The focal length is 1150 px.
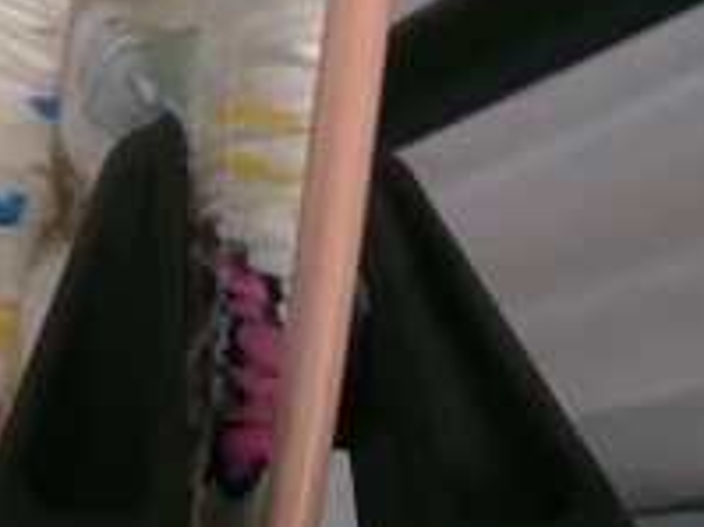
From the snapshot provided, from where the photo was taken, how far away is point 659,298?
126.2 centimetres

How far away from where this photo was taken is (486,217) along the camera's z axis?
120.3cm

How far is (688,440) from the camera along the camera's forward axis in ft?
4.661

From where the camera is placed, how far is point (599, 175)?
1.128m

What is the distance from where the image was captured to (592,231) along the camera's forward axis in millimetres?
1195

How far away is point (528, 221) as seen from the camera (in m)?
1.200

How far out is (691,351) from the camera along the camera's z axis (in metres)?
1.316
